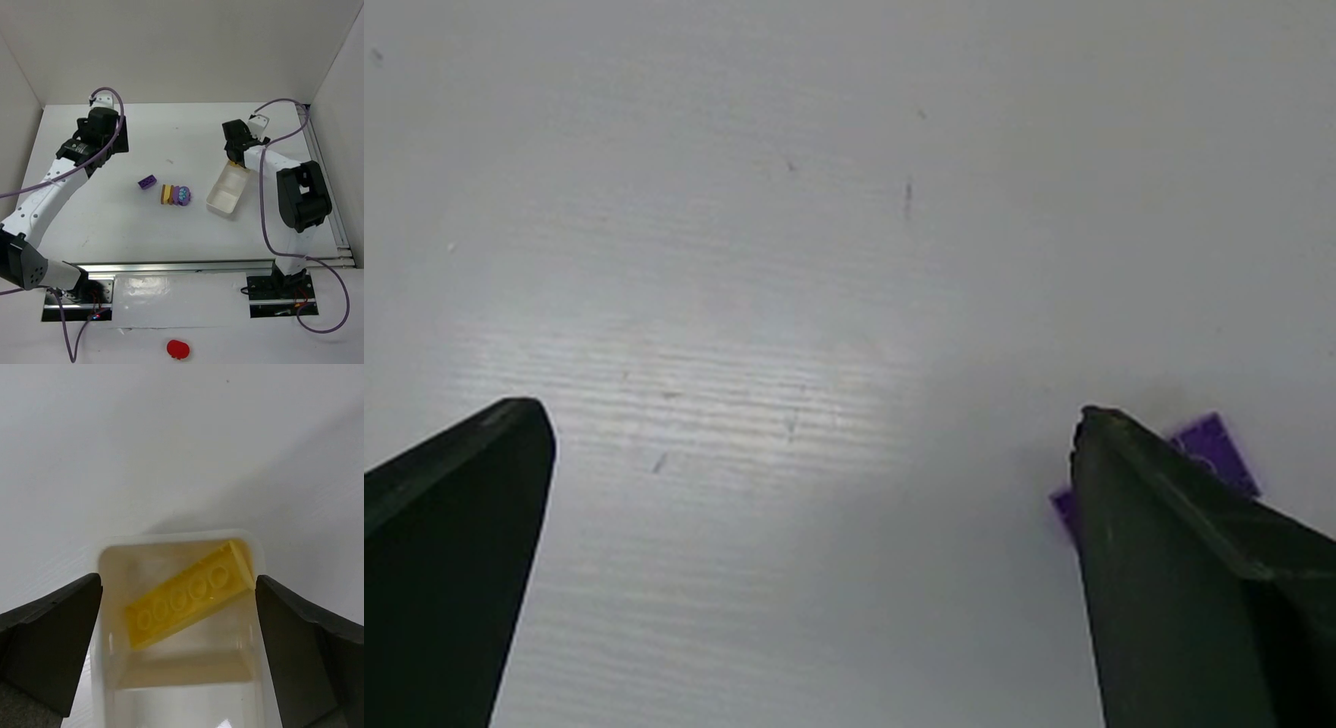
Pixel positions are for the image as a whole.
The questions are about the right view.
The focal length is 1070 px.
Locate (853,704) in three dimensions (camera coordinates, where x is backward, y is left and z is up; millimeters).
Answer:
(-380, -1, -120)

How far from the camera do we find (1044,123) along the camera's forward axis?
390 millimetres

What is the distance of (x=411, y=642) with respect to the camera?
0.346ft

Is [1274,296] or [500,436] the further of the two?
[1274,296]

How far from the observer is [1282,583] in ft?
0.277

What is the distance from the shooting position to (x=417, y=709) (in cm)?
10.8

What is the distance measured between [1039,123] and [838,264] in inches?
3.57

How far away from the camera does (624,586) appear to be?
0.388 m

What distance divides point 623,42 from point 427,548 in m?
0.330

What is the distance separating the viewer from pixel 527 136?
0.402 meters

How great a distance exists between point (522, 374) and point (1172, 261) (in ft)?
0.795

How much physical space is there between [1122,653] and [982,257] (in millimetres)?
278

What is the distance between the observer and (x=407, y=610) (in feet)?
0.343

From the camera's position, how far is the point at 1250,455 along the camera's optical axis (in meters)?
0.378

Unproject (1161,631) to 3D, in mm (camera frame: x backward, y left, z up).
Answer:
(-105, -30, -26)

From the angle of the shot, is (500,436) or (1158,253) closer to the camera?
(500,436)
